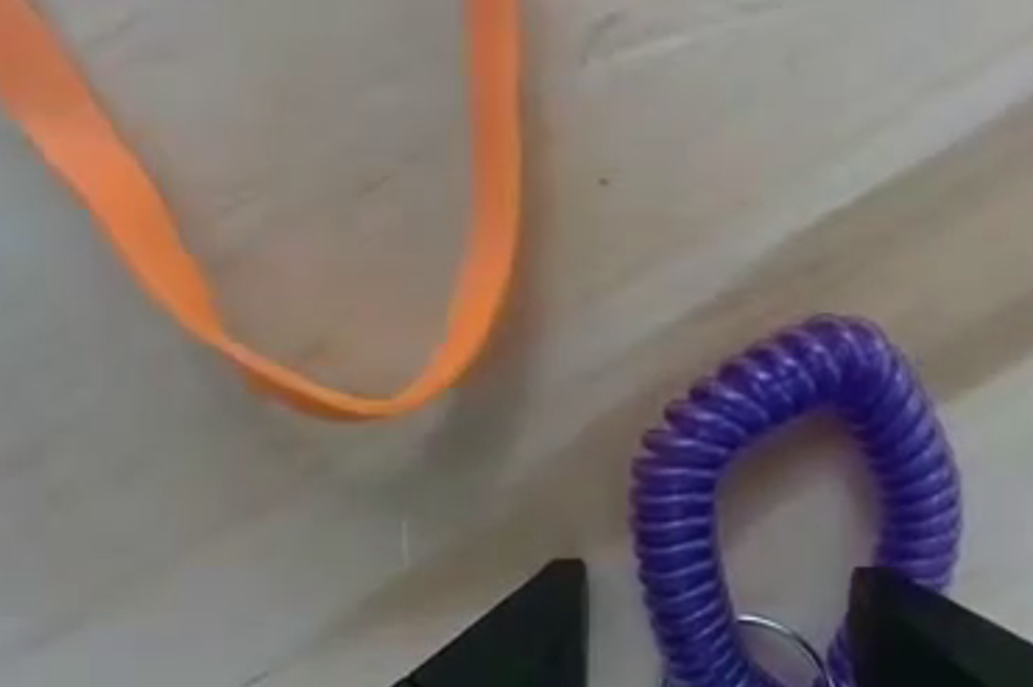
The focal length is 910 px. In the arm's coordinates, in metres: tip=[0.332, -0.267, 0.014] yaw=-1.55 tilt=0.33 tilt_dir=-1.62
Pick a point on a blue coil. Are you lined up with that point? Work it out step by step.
Blue coil: at (827, 364)
Where the gripper would land: (714, 611)
Gap right in the image ≈ 0.010 m
Gap up in the image ≈ 0.032 m
Image right, in the arm's axes = (cos(yaw), sin(yaw)) = (cos(-1.55), sin(-1.55)) = (0.021, -1.000)
Image up, in the arm's axes = (-sin(yaw), cos(yaw)) = (1.000, 0.021)
Move = gap right · image right + gap up · image up = 0.010 · (0.021, -1.000) + 0.032 · (1.000, 0.021) = (0.032, -0.009) m
New position = tip + move = (0.332, -0.267) + (0.032, -0.009) = (0.364, -0.276) m
Distance to move = √(0.032² + (-0.009)²) = 0.033 m
Lined up (within 0.02 m)? 0.033 ≥ 0.02, so no
